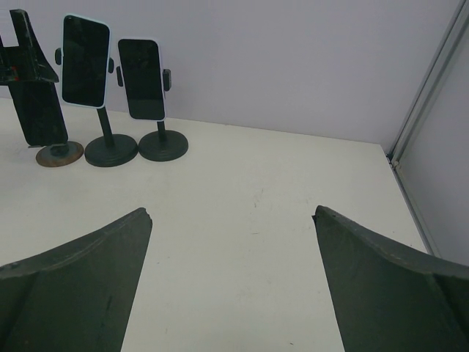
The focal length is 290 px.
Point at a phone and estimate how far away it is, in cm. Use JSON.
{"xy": [139, 54], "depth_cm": 48.7}
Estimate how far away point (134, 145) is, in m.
0.638
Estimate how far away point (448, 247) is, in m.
0.488
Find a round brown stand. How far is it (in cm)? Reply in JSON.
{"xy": [54, 155], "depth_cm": 60.2}
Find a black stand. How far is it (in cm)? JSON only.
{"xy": [110, 150], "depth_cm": 61.6}
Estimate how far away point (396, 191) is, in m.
0.580
